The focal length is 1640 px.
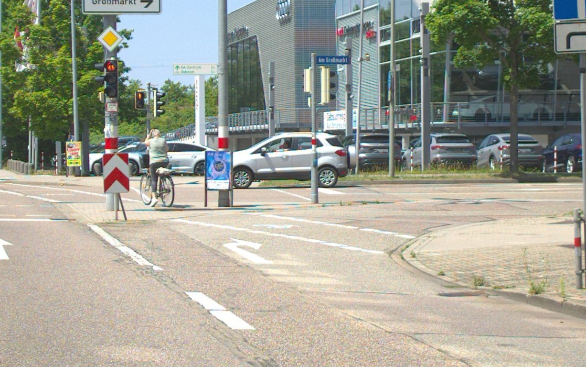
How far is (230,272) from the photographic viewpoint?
19496 mm

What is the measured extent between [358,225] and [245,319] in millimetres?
15103

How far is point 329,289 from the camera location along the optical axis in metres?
17.7

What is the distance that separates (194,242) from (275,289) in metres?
7.42

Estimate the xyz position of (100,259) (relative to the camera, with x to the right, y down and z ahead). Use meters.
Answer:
(-2.51, 0.97, 21.21)

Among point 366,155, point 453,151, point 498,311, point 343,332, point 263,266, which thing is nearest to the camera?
point 343,332

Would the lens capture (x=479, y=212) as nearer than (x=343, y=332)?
No

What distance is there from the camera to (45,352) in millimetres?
11974

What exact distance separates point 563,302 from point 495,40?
3739cm

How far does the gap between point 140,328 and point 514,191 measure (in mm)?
28618

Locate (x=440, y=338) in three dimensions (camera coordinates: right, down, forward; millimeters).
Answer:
(1206, 1257, 13439)

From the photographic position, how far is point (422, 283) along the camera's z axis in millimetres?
19293

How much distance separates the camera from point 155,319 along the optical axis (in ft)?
46.5

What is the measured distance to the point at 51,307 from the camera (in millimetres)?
15000

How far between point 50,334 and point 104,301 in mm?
2673

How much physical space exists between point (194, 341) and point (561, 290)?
18.8ft

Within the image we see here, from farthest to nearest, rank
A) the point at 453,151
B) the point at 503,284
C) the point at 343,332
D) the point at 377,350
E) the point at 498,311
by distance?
the point at 453,151 > the point at 503,284 > the point at 498,311 > the point at 343,332 > the point at 377,350

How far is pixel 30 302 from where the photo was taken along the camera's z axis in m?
15.5

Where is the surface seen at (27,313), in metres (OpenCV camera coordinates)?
(-2.36, 1.15, 14.49)

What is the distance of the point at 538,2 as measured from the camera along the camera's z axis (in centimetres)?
5025

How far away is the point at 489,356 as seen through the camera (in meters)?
12.3

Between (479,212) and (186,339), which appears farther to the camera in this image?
(479,212)

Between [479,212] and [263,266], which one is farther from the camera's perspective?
[479,212]
